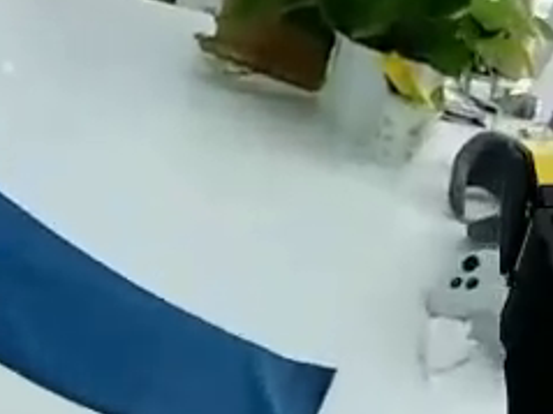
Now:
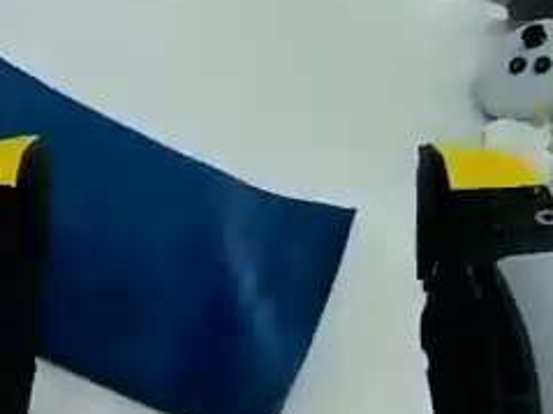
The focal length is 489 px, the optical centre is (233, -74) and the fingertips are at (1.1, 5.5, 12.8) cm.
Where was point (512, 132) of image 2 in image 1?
[446, 326]
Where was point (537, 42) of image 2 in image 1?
[472, 268]
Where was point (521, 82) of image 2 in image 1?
[457, 293]
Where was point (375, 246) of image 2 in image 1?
[347, 401]
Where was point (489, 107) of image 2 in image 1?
[434, 308]
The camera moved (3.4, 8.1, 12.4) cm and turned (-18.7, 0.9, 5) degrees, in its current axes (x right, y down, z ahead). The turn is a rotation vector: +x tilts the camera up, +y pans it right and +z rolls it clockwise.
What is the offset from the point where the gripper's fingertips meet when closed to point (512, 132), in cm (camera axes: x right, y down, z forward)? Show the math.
Same point in image 1: (446, 326)
Lens distortion: too large to triangulate
Depth by eye ≈ 18.2 cm
Right of the camera ≈ 12.7 cm
Down from the camera ≈ 9.5 cm
Offset = (right, down, depth) - fingertips = (12.7, 9.5, 18.2) - (1.1, 5.5, 12.8) = (11.6, 4.0, 5.4) cm
Is that point where the fingertips would close? no
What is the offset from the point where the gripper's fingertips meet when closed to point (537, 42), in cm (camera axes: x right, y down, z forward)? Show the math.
Same point in image 1: (472, 268)
Lens distortion: too large to triangulate
Depth by eye ≈ 21.3 cm
Right of the camera ≈ 15.8 cm
Down from the camera ≈ 6.1 cm
Offset = (right, down, depth) - fingertips = (15.8, 6.1, 21.3) - (1.1, 5.5, 12.8) = (14.7, 0.6, 8.5) cm
Is that point where the fingertips would close? no
